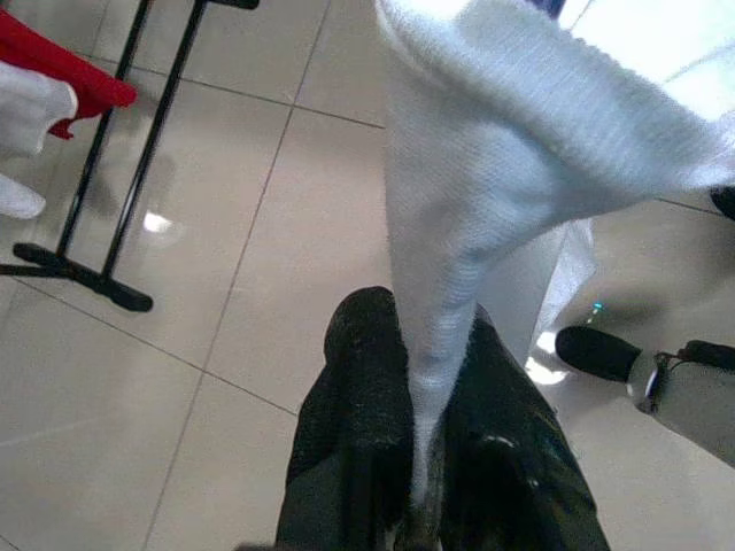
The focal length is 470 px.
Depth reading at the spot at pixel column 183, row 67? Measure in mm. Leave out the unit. 946
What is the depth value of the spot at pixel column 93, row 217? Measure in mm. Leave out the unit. 1004
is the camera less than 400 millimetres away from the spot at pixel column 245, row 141 no
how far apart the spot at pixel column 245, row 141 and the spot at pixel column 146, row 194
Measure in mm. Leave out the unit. 244
